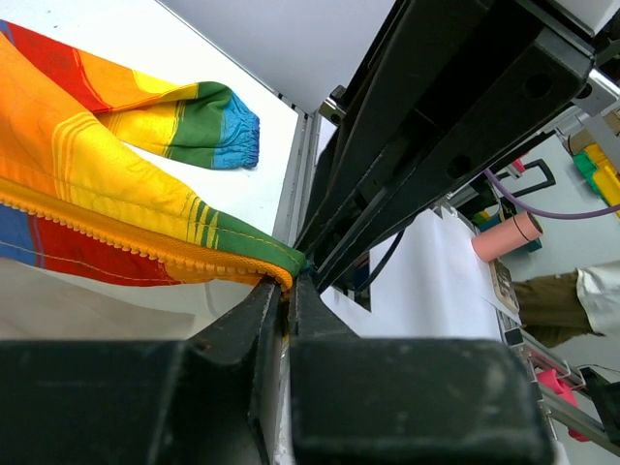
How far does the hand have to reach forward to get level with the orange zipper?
0.2 inches.

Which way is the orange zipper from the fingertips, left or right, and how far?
1.7 inches left.

